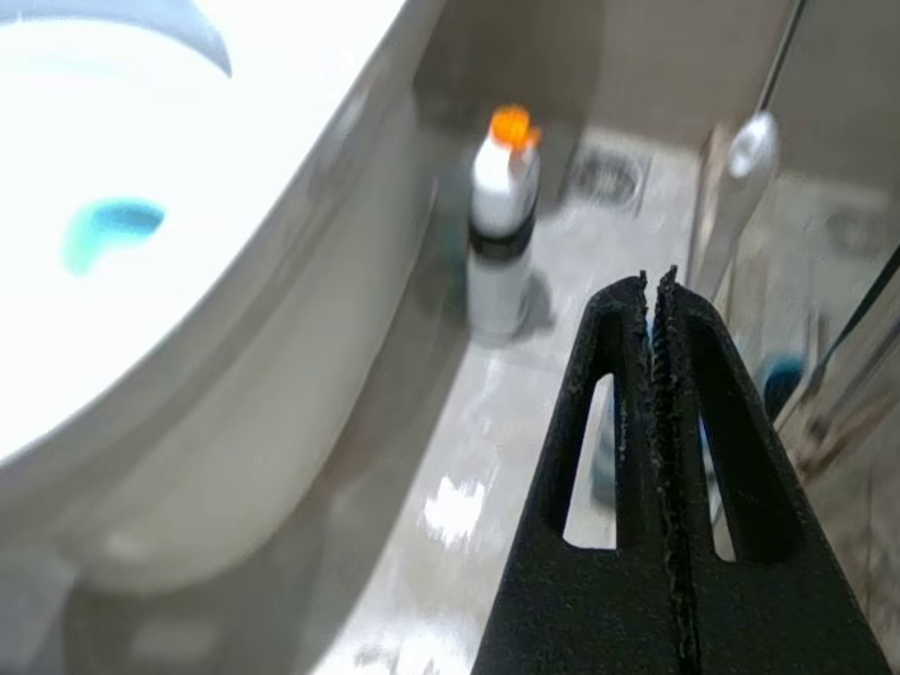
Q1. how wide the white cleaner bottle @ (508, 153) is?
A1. 6 cm.

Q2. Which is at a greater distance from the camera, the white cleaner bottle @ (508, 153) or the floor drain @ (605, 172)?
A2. The floor drain.

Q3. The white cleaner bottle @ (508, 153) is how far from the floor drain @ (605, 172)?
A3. 38 cm.

